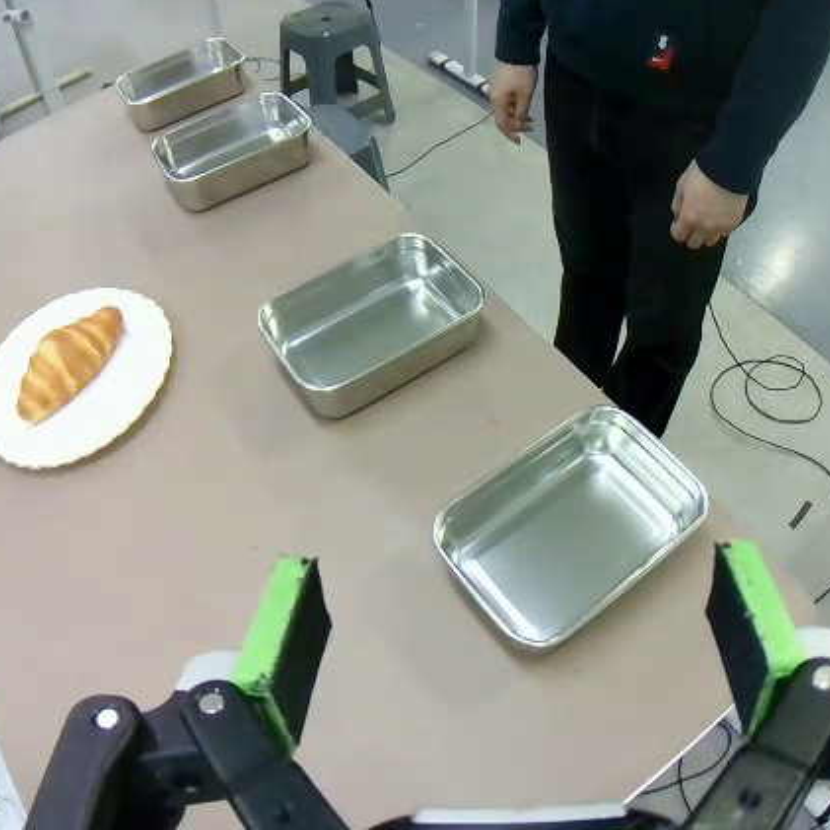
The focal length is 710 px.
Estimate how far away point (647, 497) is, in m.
0.558
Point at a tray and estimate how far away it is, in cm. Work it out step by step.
Pixel: (578, 519)
Opposite edges: (476, 598), (662, 445)
Size in pixels = √((662 - 476)² + (598 - 445)²) = 241 px
True size ≈ 18.4 cm
Distance from the camera = focal length · true size / size in pixels = 710 · 18.4 / 241 = 54.2 cm
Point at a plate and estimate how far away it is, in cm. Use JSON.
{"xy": [121, 391], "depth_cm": 61.4}
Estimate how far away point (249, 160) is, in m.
0.772
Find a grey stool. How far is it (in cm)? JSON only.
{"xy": [324, 32], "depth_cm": 210.7}
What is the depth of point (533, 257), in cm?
205.3
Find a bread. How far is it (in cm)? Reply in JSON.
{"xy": [73, 351], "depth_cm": 61.1}
